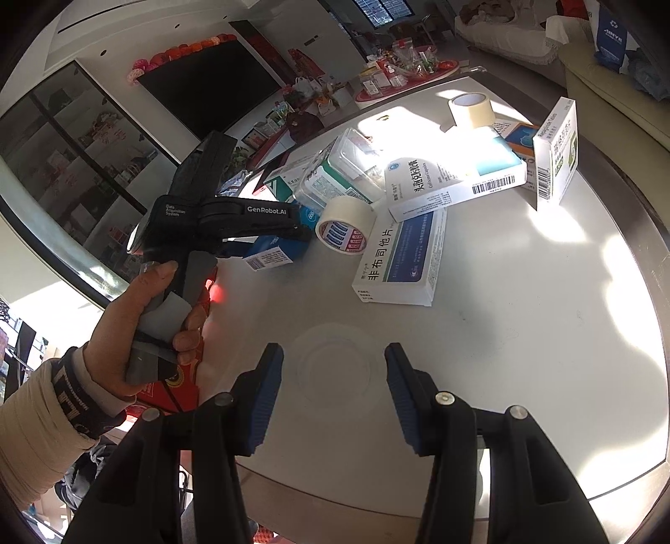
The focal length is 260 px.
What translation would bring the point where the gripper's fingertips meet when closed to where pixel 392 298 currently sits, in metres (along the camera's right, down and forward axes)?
(0.042, -0.024, 0.058)

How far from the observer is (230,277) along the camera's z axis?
395 millimetres

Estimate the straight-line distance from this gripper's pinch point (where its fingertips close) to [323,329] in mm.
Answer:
92

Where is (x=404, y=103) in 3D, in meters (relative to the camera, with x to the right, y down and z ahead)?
(0.144, -0.365, 0.423)

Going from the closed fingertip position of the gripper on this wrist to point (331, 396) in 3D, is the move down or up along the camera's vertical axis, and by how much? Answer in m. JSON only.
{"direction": "down", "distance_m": 0.050}

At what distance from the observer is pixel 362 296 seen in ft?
0.668

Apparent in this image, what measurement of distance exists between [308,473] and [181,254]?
7.39 inches

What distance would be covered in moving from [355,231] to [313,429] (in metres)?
0.179

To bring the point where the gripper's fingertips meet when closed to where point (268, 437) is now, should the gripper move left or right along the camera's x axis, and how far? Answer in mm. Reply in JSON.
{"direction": "left", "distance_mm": 57}

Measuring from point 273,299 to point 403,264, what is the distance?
0.538 feet

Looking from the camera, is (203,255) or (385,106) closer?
(203,255)

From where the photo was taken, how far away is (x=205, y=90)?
1779 mm

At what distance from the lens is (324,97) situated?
115.77 inches

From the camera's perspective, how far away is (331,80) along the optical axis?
2970 mm

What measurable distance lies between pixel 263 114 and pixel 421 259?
3.240 m

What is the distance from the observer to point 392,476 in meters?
0.121

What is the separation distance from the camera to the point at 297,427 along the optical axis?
178mm

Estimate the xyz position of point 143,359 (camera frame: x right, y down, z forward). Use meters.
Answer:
(-0.140, 0.058, 0.144)

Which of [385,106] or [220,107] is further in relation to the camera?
[220,107]

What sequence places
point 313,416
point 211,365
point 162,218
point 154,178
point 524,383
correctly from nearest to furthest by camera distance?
1. point 524,383
2. point 162,218
3. point 313,416
4. point 211,365
5. point 154,178

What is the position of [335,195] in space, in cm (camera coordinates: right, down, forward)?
(0.1, -8.4, 24.3)

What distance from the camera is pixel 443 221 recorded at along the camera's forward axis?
195 mm

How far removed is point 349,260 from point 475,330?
0.141m

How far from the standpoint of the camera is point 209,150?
0.189 metres

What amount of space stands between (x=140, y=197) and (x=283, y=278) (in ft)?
5.284

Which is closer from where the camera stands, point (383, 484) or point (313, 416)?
point (383, 484)

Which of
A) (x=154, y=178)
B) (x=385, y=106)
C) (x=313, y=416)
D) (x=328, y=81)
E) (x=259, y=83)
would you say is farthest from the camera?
(x=328, y=81)
